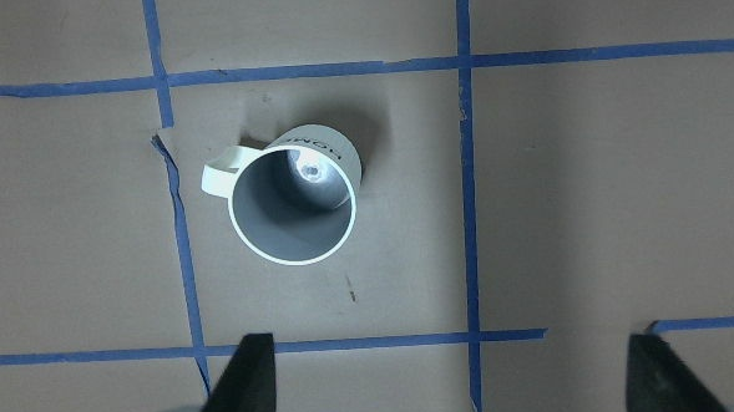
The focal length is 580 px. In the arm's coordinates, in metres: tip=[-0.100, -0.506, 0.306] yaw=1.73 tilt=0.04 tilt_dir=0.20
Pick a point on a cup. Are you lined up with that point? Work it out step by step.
Cup: at (289, 191)
Where the gripper would land: (419, 150)
Error right in the image ≈ -0.107 m
Error up in the image ≈ -0.029 m
Image right, in the arm's axes = (cos(yaw), sin(yaw)) = (cos(1.73), sin(1.73)) = (-0.159, 0.987)
Image up, in the arm's axes = (-sin(yaw), cos(yaw)) = (-0.987, -0.159)
Move = error right * image right + error up * image up = -0.107 * (-0.159, 0.987) + (-0.029) * (-0.987, -0.159) = (0.046, -0.101) m
Target = tip + move = (-0.100, -0.506) + (0.046, -0.101) = (-0.054, -0.607) m
Distance to move = sqrt(0.046^2 + (-0.101)^2) = 0.111 m
Lined up (within 0.02 m)? 0.111 >= 0.02, so no
